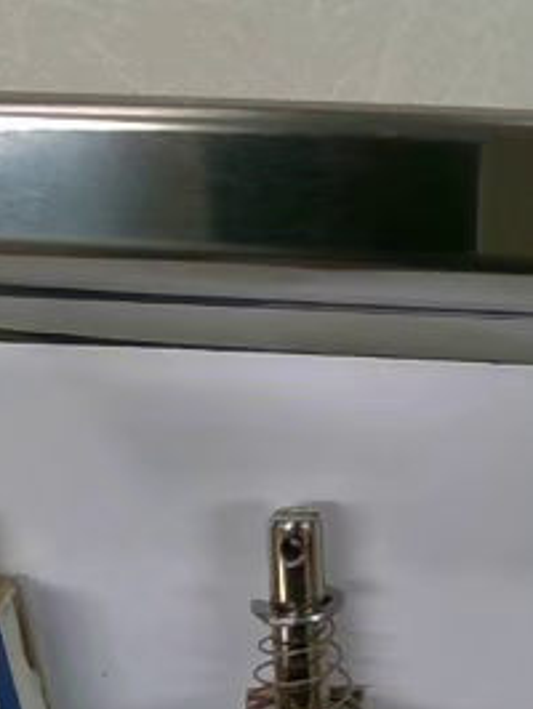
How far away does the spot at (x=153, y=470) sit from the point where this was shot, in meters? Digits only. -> 0.113
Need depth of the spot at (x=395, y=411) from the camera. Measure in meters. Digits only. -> 0.111
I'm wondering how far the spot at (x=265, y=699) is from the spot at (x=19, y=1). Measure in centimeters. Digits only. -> 7.6
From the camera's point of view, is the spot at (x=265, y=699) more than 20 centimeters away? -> No
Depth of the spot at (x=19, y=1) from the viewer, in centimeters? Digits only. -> 10.8
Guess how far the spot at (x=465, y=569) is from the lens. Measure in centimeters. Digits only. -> 11.3
